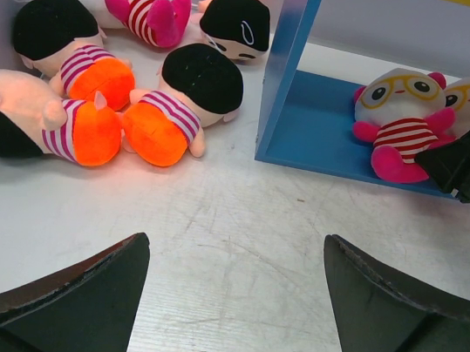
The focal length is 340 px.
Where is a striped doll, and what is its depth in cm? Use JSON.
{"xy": [157, 19], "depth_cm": 49.5}
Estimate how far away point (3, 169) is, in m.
0.41
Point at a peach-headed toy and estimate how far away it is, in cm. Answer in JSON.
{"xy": [23, 121], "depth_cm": 36.1}
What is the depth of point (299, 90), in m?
0.56
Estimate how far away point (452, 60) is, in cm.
69.6
